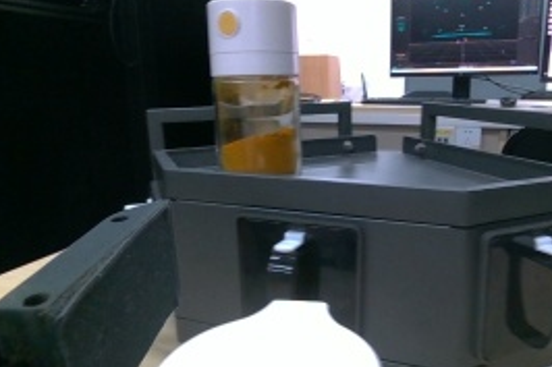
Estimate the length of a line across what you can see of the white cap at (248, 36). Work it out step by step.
Actual size ~ 4.7 cm
Opposite edges: (208, 36), (295, 36)
Size in the image = 295 - 208 = 87 px
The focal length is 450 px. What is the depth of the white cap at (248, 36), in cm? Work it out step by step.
Distance = focal length * actual size / size in the image = 450 * 4.7 / 87 = 24.3 cm
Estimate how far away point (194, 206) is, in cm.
24.2
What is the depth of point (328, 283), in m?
0.218
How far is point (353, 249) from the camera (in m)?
0.210
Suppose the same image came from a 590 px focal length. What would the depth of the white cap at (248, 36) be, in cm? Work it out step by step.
Distance = focal length * actual size / size in the image = 590 * 4.7 / 87 = 31.9 cm
